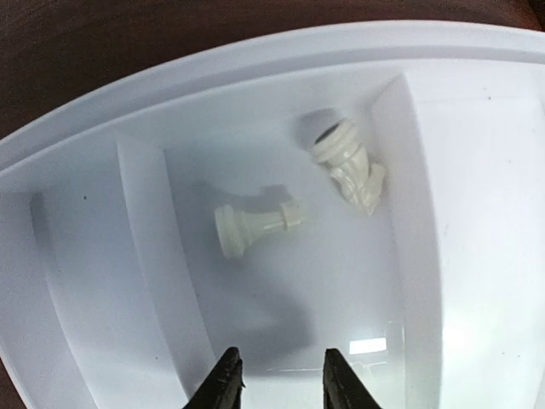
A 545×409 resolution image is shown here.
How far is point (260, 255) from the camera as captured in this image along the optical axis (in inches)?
4.00

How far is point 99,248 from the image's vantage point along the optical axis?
102 mm

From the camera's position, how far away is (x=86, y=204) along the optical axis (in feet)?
0.331

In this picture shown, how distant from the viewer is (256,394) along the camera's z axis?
0.106 m

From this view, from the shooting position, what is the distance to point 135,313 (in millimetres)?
104

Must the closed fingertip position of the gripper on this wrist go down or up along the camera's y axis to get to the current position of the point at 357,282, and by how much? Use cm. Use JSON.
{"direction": "up", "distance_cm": 2.7}

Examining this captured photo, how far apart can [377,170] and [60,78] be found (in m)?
0.149

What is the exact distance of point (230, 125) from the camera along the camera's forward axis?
0.091 meters

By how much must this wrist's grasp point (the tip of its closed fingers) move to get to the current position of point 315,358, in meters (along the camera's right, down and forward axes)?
(0.013, 0.005, 0.011)

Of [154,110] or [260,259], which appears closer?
[154,110]

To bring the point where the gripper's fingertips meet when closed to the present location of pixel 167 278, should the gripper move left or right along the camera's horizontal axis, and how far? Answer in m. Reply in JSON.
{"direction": "left", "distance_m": 0.037}

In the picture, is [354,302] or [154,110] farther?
[354,302]

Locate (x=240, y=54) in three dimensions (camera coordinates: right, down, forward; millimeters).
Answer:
(-10, -38, 61)

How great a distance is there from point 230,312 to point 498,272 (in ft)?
0.386

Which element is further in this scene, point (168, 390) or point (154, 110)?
point (168, 390)

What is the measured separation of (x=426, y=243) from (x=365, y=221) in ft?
0.085

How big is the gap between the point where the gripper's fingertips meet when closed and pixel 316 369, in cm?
2.1

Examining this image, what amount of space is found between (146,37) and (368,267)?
132mm

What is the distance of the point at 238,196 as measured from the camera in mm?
100

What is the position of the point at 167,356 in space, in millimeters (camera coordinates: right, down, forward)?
(-48, 61, 105)

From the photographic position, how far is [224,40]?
3.93 inches

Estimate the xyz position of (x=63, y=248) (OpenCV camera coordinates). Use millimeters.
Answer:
(-97, 16, 102)

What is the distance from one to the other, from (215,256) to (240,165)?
3.4 cm

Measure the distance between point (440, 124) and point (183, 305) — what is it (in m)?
0.117

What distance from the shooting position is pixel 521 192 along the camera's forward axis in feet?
0.325
